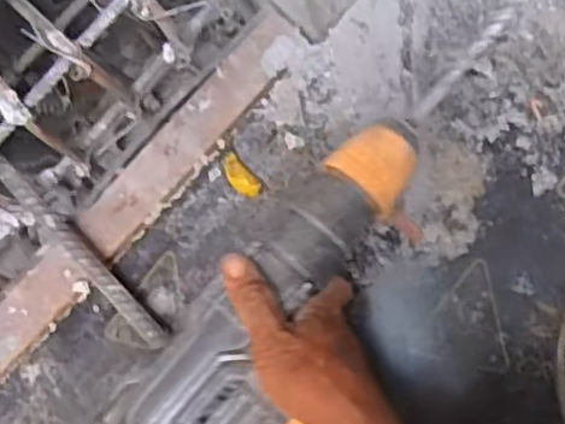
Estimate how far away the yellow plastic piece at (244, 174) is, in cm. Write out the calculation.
Endpoints: (223, 156), (258, 195)
True span: about 4.5 cm
Span in pixels = sqrt((258 - 223)^2 + (195 - 156)^2) = 52 px
Focal length: about 760 px
Depth = focal length * true span / span in pixels = 760 * 4.5 / 52 = 65.8 cm
